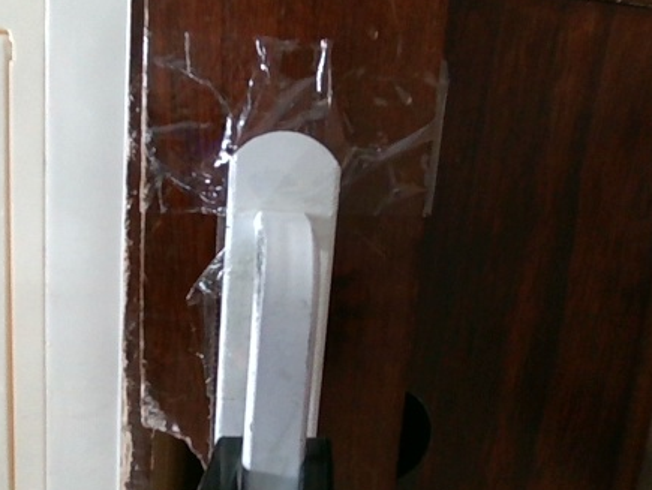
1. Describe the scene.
A white handle is mounted upright on a dark brown wooden surface, with clear, wrinkled tape around its top. The wood is chipped along its left edge, beside a pale frame. Something black is at the base of the handle, and there is a dark round spot to its right.
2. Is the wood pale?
No, it's dark brown.
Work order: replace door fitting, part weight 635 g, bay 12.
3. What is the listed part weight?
The listed part weight is 635 g.
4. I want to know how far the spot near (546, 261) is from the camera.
Around 0.215 m.
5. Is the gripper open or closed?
It isn't clear from this view whether the gripper is open or closed.
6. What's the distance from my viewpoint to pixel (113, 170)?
Roughly 0.199 m.
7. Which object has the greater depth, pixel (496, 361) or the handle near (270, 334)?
Pixel (496, 361) is further away.
